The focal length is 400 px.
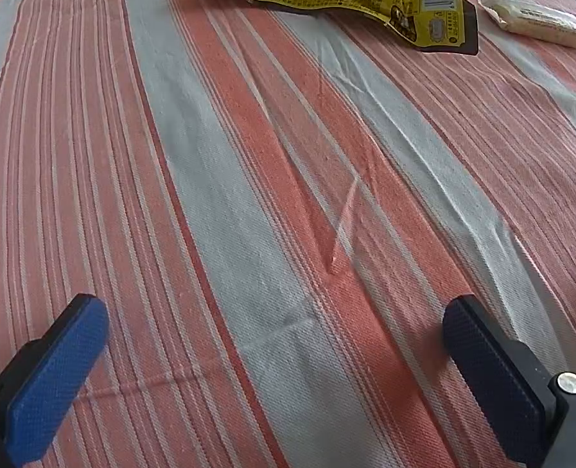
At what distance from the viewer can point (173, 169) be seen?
0.14m

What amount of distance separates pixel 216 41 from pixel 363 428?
0.18 metres

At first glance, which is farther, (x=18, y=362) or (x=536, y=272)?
(x=536, y=272)

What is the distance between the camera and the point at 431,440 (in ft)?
0.32

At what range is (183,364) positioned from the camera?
10.8cm

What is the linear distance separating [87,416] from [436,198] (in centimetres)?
13.8

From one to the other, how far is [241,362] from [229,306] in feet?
0.06

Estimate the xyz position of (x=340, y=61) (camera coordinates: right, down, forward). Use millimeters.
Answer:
(26, -82, 176)

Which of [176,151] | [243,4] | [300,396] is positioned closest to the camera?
[300,396]

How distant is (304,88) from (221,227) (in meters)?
0.08

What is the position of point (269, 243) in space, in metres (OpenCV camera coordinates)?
(-0.006, 0.003, 0.128)

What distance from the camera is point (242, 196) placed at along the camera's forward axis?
5.39 inches

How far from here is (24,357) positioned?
0.246 feet

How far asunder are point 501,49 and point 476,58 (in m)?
0.03

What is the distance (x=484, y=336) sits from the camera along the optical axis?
0.09 meters

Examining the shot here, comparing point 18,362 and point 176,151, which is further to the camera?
point 176,151

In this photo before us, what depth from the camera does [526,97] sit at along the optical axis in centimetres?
17.0

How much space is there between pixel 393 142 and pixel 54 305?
0.14m

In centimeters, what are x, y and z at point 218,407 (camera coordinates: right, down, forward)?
(-1.9, 4.9, 10.3)

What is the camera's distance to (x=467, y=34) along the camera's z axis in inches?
6.73

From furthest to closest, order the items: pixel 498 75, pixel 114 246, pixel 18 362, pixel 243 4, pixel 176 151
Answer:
pixel 243 4
pixel 498 75
pixel 176 151
pixel 114 246
pixel 18 362

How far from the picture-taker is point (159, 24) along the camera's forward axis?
0.19 meters

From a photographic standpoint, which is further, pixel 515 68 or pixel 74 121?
pixel 515 68
